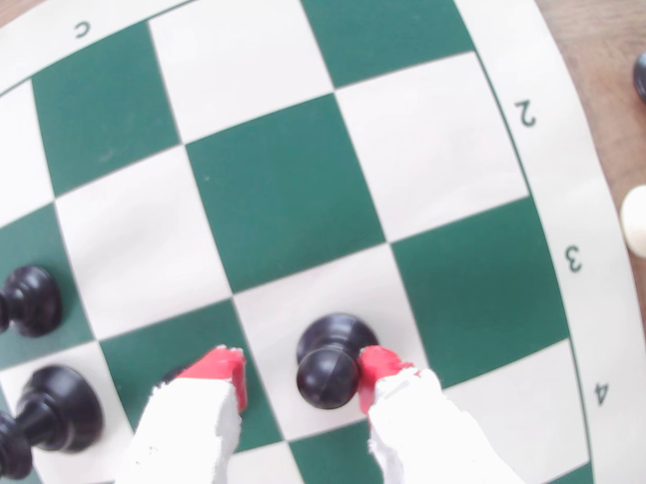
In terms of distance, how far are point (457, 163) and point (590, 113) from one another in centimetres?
4.2

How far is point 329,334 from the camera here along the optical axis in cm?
11.8

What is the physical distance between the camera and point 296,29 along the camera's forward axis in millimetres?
125

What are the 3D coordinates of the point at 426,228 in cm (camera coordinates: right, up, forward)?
(2.4, 0.3, 12.5)

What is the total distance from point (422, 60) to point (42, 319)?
0.370 ft

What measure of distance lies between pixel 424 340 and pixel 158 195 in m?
0.071

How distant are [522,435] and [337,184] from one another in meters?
0.078

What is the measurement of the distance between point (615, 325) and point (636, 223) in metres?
0.027

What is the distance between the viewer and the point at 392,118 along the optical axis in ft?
0.410

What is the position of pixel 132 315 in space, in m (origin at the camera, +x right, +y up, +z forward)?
(-0.046, -0.018, 0.126)

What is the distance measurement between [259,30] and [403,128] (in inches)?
1.66

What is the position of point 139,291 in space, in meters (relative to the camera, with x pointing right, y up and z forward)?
(-0.044, -0.012, 0.126)

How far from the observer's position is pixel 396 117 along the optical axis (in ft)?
0.410

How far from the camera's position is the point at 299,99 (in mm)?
125

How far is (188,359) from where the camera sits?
126mm

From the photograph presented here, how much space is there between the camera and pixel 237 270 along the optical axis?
12.6cm

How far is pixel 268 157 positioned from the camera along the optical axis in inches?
4.94

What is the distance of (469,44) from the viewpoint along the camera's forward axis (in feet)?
0.408
